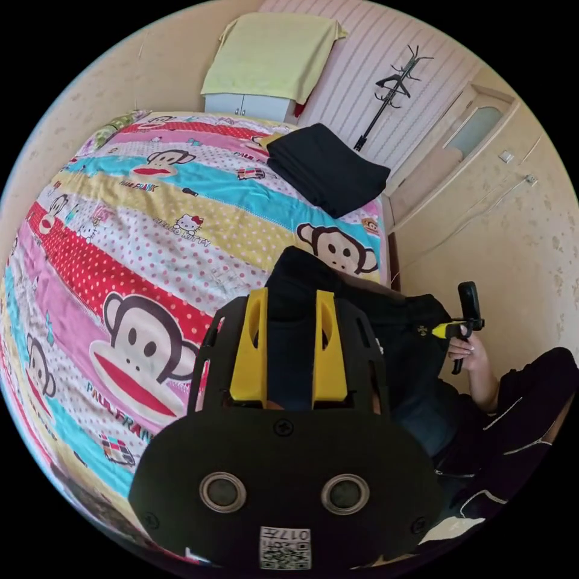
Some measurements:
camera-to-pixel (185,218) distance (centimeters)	29.6
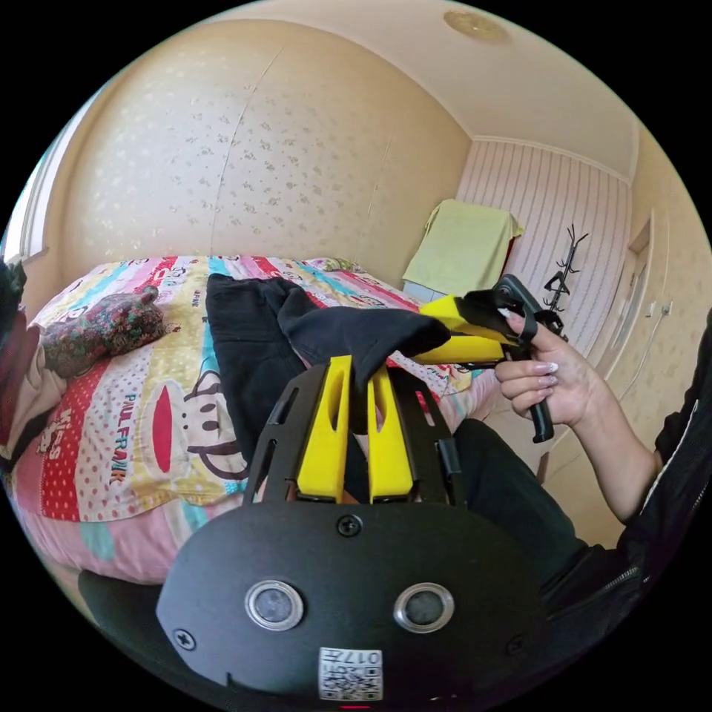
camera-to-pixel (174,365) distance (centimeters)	32.2
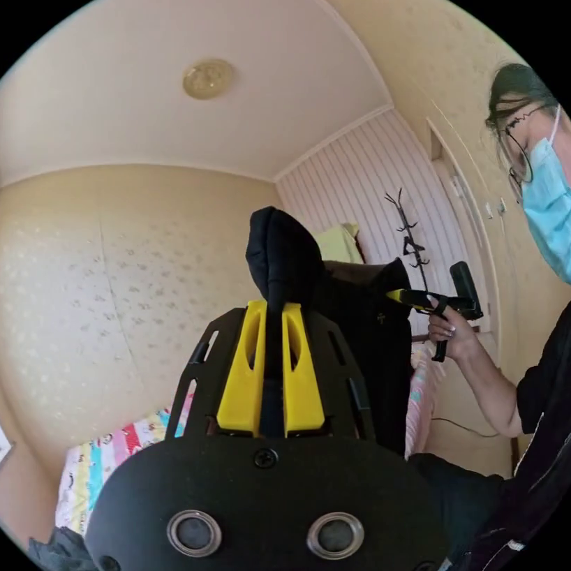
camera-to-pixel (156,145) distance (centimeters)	154.9
